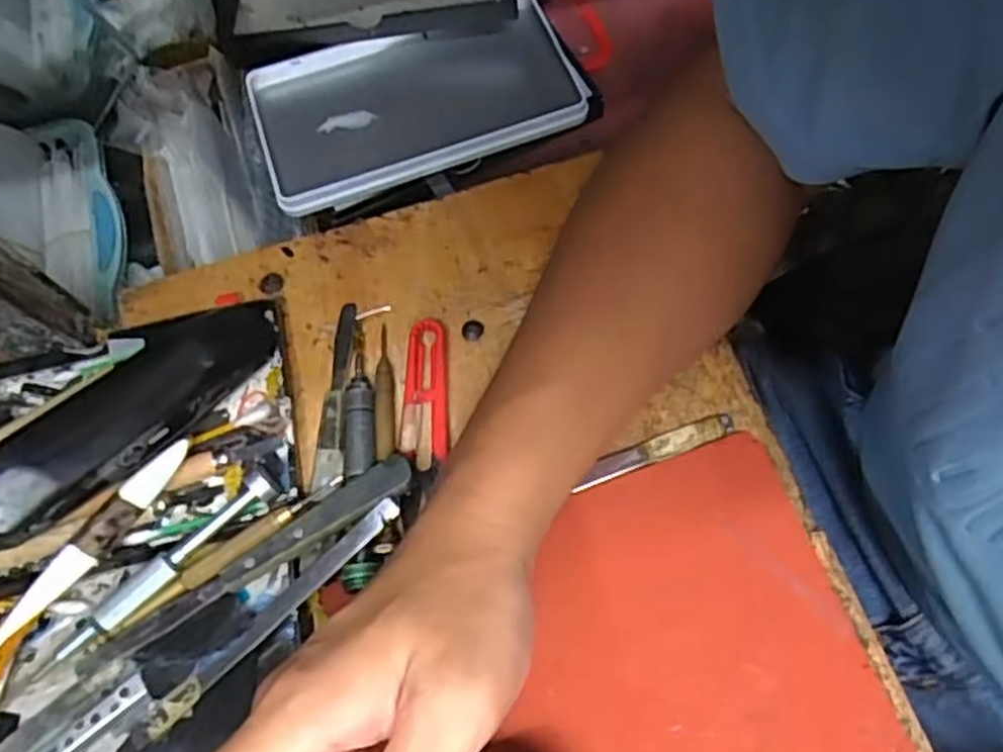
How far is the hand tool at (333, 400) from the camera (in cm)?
36.5
